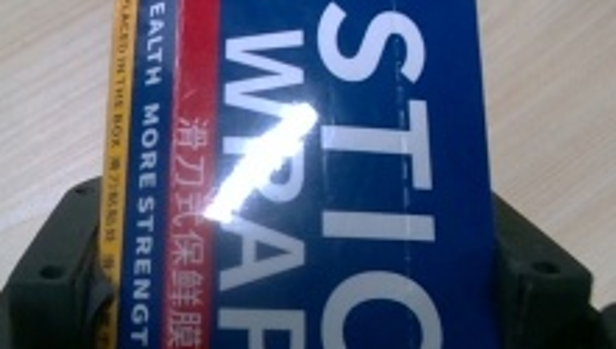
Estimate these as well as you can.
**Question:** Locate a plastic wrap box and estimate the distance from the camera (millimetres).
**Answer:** (321, 124), 81 mm

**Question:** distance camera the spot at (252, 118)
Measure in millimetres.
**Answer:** 79

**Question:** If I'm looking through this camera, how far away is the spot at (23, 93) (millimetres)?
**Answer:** 223

